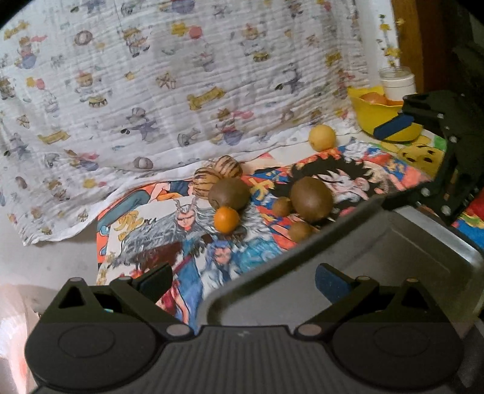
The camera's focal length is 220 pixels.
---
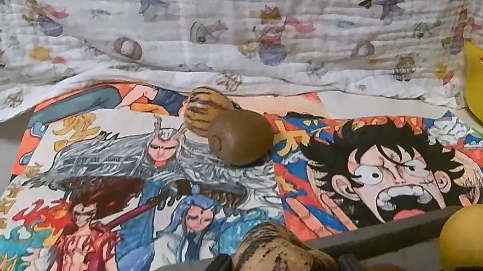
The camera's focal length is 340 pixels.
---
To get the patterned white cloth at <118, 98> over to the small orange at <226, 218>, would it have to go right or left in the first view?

right

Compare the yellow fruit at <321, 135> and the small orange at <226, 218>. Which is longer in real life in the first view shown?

yellow fruit

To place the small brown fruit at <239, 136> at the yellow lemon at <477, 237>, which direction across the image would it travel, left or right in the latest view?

right

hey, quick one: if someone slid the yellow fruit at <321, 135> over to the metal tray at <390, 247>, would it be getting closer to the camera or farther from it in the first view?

closer

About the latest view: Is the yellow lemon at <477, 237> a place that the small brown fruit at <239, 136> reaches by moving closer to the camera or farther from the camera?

closer

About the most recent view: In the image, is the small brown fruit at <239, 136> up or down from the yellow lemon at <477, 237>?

up

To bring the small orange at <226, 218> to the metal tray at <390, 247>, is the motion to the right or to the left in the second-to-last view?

right

